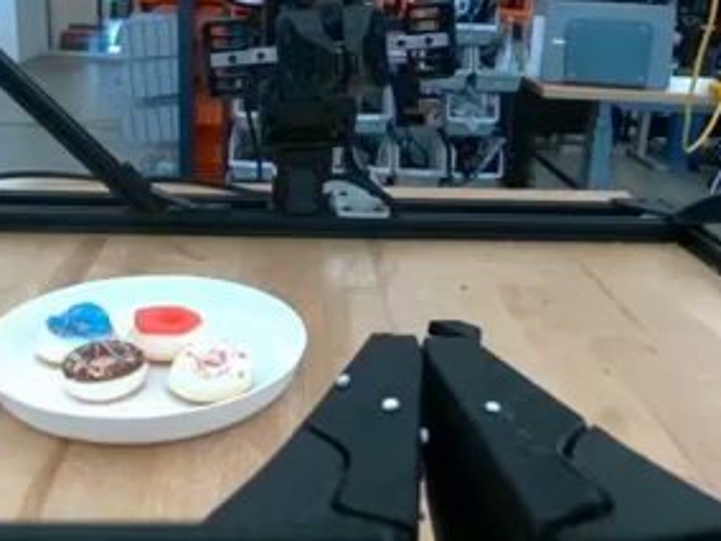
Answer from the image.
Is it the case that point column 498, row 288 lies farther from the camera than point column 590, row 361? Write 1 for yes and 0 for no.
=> 1
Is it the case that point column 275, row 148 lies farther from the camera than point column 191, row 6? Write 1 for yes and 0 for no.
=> 0
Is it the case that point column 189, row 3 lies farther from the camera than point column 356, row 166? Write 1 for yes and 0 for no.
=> 1
